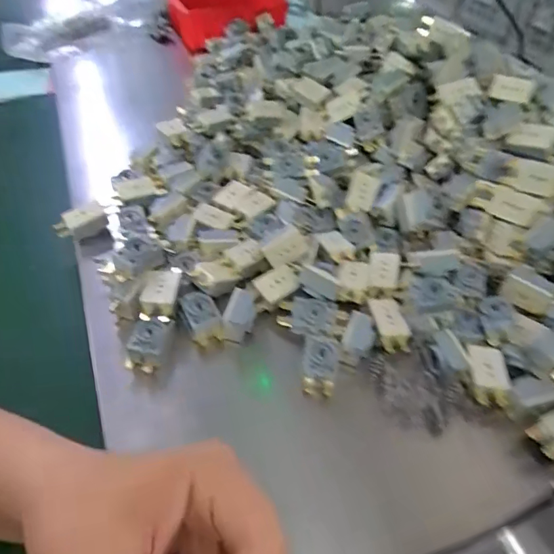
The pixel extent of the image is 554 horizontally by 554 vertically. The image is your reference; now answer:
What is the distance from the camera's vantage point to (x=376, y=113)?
519 millimetres

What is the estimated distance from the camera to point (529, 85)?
19.23 inches

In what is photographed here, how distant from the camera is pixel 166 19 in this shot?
32.12 inches

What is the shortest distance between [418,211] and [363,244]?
0.202 feet

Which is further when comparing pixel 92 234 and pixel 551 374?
pixel 92 234

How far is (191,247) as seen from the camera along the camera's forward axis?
1.437 feet

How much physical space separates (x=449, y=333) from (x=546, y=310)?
0.085m

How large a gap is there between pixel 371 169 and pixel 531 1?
7.391ft

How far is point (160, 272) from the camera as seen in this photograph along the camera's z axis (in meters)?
0.399

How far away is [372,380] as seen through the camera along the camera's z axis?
14.78 inches

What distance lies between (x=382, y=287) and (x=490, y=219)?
0.118m

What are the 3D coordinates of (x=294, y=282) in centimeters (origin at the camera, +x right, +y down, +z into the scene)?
(1.5, 0.5, 40.7)

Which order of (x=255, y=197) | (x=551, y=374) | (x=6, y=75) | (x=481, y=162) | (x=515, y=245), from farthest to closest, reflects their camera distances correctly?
(x=6, y=75) → (x=255, y=197) → (x=481, y=162) → (x=515, y=245) → (x=551, y=374)

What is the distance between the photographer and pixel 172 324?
379mm

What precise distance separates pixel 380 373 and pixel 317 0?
959 millimetres

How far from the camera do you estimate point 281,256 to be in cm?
42.1

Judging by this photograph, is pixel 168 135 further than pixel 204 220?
Yes

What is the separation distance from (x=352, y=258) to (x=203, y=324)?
0.157 meters

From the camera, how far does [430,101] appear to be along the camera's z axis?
0.495 meters

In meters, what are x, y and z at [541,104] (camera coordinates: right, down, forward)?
(0.270, -0.175, 0.469)

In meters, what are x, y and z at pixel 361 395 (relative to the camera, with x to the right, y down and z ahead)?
(0.069, 0.097, 0.379)

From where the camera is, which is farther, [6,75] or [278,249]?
[6,75]

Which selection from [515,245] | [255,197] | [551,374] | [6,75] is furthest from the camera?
[6,75]
